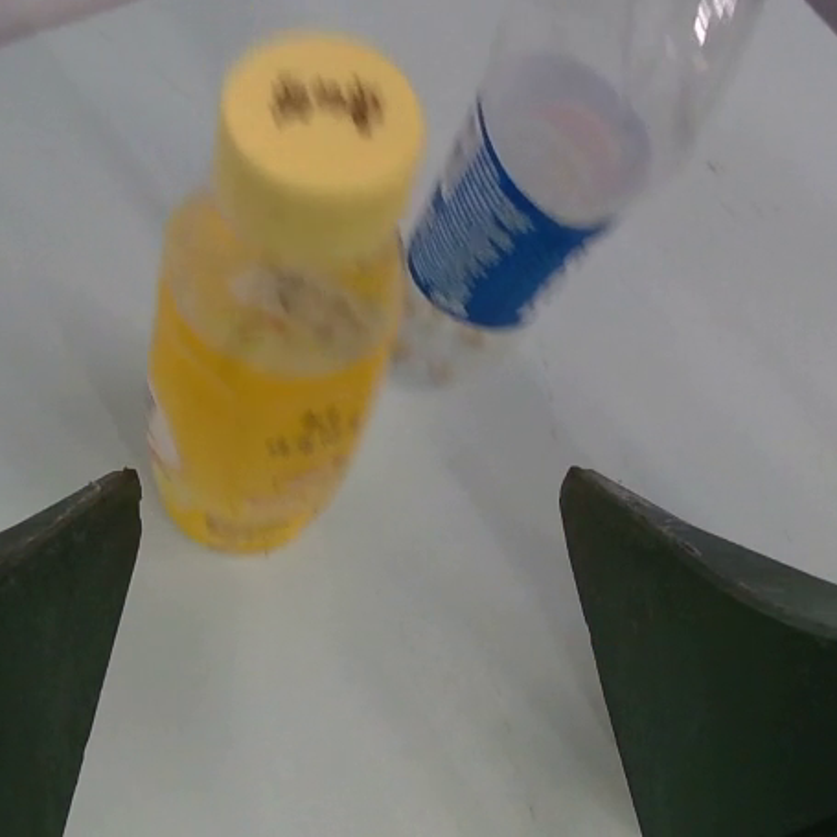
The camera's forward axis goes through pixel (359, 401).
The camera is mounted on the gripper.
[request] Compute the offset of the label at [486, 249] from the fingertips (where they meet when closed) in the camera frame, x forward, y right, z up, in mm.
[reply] (84, 43, 67)
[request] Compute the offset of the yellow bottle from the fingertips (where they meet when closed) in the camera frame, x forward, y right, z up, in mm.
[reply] (-31, -11, 40)
